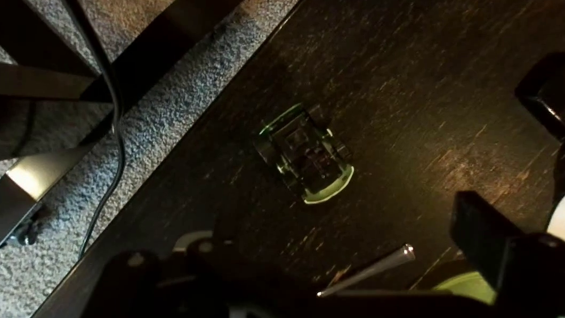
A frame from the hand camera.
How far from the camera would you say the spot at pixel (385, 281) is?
Roughly 39.4 cm.
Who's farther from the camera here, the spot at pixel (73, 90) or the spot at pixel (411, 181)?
The spot at pixel (73, 90).
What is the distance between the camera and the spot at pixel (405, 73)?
Roughly 36.8 cm.
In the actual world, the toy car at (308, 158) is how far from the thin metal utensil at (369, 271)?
Roughly 13.5 cm.
